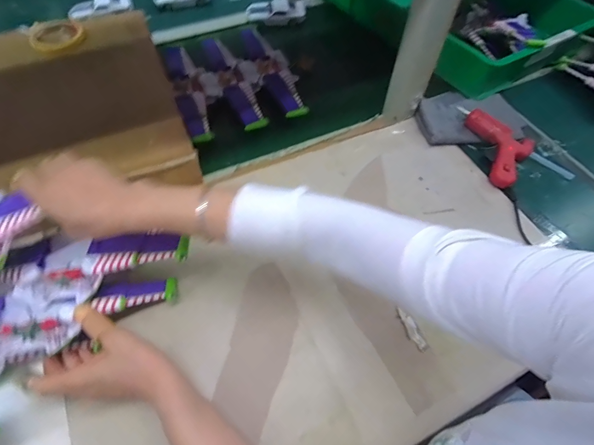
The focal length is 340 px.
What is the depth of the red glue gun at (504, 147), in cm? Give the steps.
Opposite edges: (457, 106), (533, 152)
Real span ≈ 14.6 cm
Apparent span = √((533 − 457)² + (152 − 106)²) = 89 px
Distance from the camera = focal length × real span ÷ apparent span = 340 × 14.6 ÷ 89 = 55.8 cm
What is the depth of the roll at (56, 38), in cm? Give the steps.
Opposite edges: (28, 41), (85, 31)
Real span ≈ 10.5 cm
Apparent span = √((85 − 28)² + (41 − 31)²) = 58 px
Distance from the camera = focal length × real span ÷ apparent span = 340 × 10.5 ÷ 58 = 61.6 cm
